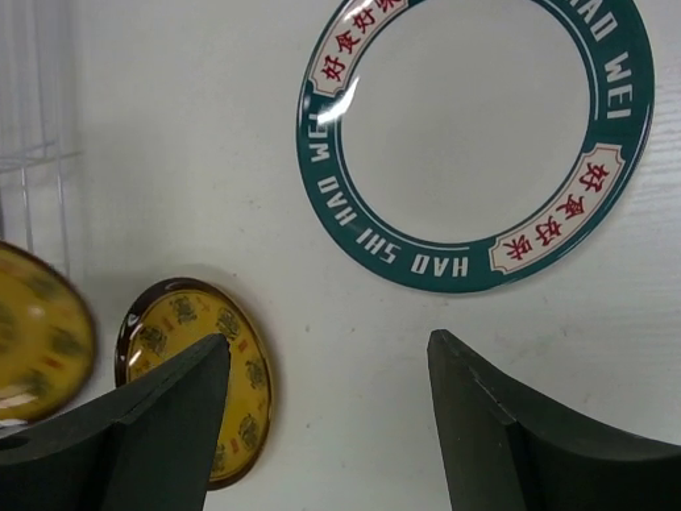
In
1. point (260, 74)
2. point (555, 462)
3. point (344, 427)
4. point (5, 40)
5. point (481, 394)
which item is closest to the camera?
point (555, 462)

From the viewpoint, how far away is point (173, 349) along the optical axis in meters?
0.38

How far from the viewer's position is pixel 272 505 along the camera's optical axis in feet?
1.15

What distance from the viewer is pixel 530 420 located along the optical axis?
8.0 centimetres

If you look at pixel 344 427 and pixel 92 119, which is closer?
pixel 344 427

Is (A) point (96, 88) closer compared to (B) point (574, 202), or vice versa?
(B) point (574, 202)

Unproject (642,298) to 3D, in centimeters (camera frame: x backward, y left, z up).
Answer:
(-24.0, -14.2, -2.0)

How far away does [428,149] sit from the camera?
0.922 feet

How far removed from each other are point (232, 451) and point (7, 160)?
0.35 metres

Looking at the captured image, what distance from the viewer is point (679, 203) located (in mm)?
233

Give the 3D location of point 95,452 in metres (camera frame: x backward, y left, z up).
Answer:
(-0.072, 0.034, -0.028)

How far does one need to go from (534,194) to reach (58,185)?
0.39 metres

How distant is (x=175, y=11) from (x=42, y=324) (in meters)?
0.24

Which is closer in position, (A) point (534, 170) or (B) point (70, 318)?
(A) point (534, 170)

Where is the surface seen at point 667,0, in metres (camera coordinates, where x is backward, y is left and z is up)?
(-0.234, -0.147, 0.114)

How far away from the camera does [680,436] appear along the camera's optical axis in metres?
0.23

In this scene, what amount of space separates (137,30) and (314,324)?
0.861 ft

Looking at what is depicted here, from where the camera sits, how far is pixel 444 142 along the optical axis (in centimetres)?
27.7

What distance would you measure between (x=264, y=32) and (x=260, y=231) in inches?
5.06

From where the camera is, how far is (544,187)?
0.25 meters

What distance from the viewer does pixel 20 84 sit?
472 mm

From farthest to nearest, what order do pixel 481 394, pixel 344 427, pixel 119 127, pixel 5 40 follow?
pixel 5 40, pixel 119 127, pixel 344 427, pixel 481 394

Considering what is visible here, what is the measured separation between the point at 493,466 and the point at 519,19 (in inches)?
9.38
